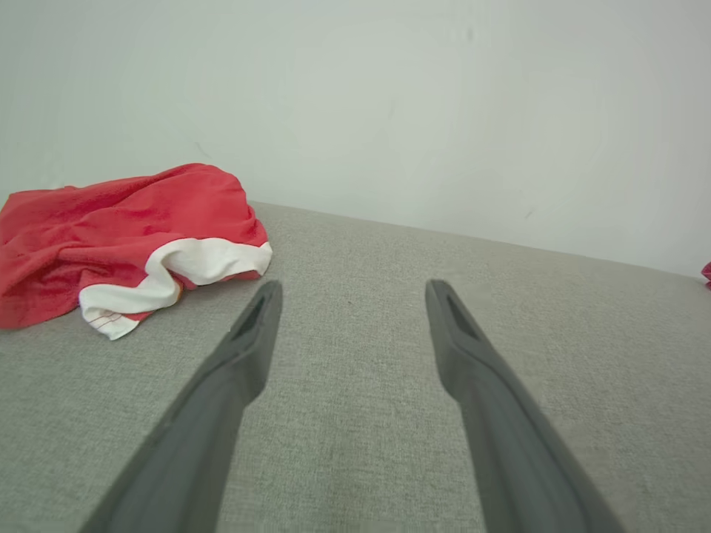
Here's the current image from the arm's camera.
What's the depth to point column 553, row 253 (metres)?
0.442
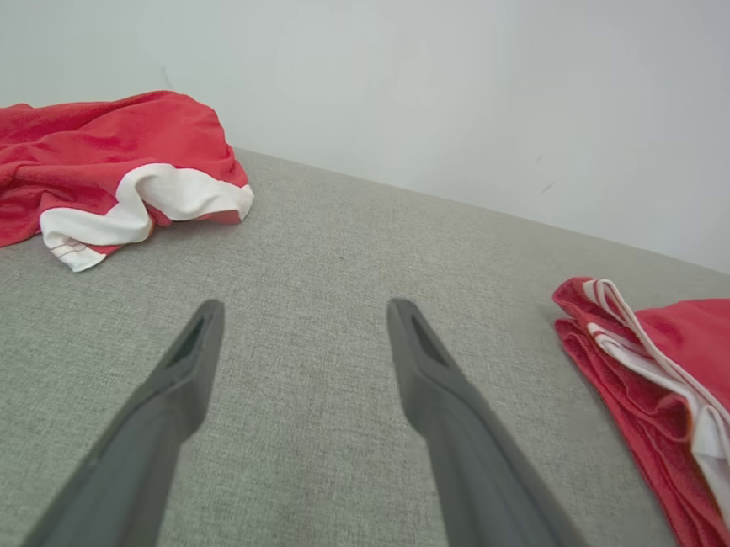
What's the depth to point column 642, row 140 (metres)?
0.583
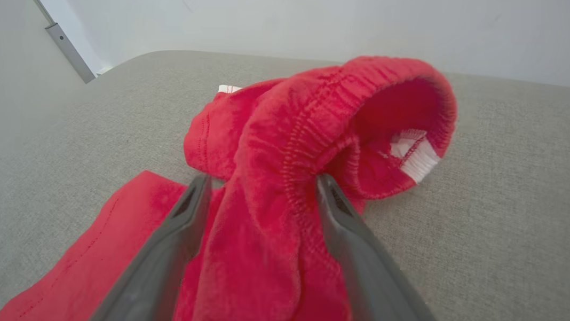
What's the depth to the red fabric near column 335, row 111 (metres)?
0.099
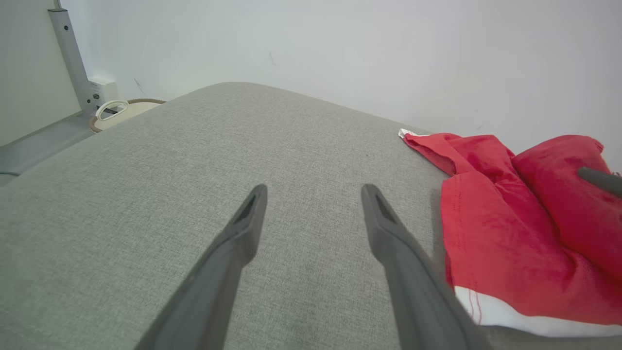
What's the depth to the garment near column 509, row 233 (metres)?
0.197
